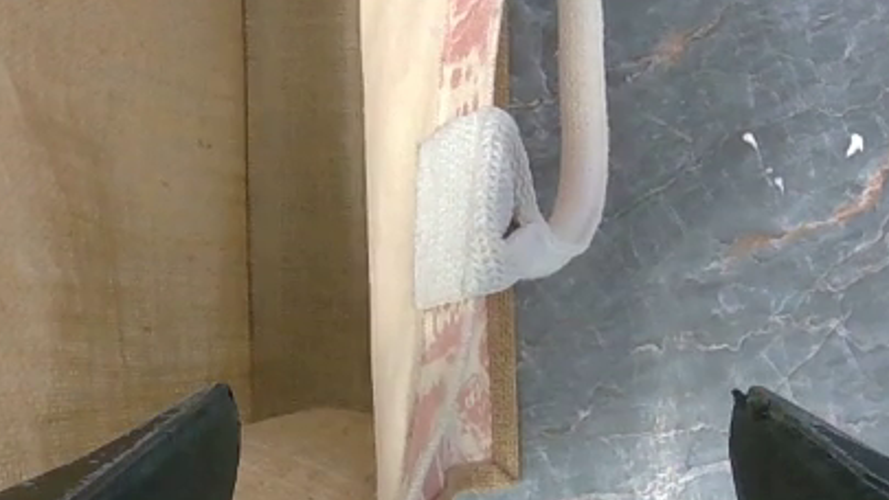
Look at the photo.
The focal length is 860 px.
How far away is the bag at (137,148) from the hand's fingertips? 248 millimetres.
Would the cream strap handle at (475,165) remain out ahead of the end effector after it moves 20 millimetres forward? Yes.
If the jaws kept going straight ahead, would they pass within 30 millimetres of the cream strap handle at (475,165)? Yes.
